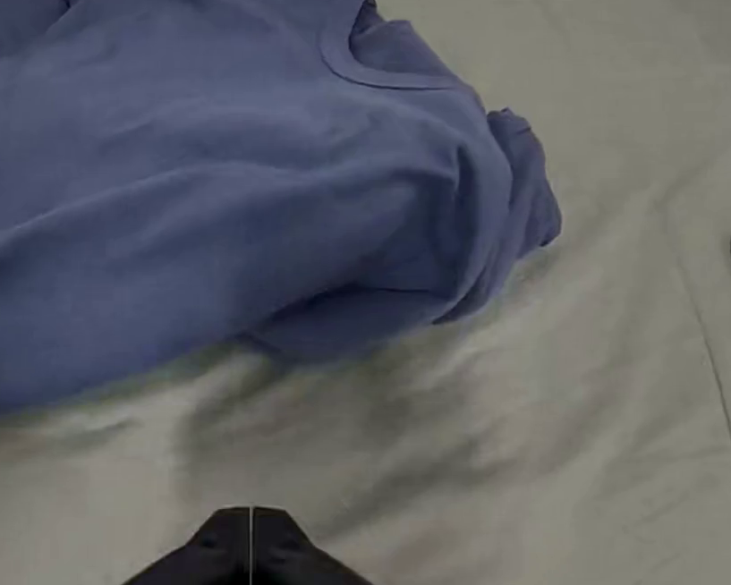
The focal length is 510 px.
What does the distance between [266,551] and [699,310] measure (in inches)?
9.59

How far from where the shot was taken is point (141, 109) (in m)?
0.24

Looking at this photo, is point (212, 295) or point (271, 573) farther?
point (212, 295)

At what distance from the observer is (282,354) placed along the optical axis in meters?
0.20

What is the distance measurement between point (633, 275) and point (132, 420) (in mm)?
237

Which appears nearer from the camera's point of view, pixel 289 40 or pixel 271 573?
pixel 271 573

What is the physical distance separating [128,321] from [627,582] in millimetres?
224

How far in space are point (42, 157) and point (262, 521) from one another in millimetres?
224

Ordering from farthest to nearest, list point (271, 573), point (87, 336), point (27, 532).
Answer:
1. point (87, 336)
2. point (27, 532)
3. point (271, 573)

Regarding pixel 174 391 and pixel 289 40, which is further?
pixel 289 40

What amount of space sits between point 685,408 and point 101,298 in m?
0.26

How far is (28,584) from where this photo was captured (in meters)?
0.13

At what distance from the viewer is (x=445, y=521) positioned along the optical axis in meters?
0.17

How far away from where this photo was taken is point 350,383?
7.60 inches

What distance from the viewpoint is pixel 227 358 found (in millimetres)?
192

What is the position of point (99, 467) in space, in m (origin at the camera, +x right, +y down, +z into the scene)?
(-0.095, 0.066, 0.162)

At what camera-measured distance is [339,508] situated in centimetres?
16.8

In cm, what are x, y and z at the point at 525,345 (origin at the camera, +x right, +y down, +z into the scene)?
(6.8, 2.2, 21.0)

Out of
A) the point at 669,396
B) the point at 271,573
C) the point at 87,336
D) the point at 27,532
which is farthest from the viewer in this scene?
the point at 669,396

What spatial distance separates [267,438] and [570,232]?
0.570 feet

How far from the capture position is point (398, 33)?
283 mm

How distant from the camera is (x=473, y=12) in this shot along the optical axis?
0.34 meters

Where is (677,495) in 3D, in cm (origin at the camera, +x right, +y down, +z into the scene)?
(13.6, 8.3, 18.3)
